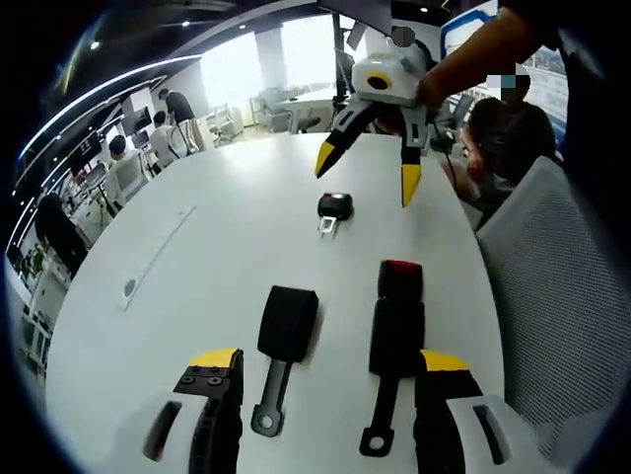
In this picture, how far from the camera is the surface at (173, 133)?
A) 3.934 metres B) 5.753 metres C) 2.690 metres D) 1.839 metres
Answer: D
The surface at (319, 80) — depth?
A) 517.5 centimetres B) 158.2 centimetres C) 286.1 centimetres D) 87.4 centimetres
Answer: C
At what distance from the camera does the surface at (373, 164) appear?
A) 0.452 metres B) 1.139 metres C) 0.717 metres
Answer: A
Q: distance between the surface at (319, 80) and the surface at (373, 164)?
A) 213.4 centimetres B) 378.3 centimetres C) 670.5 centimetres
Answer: B
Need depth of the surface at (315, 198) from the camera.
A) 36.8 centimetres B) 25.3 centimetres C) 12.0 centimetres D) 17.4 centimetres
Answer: A
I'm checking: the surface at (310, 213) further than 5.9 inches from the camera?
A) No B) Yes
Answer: B
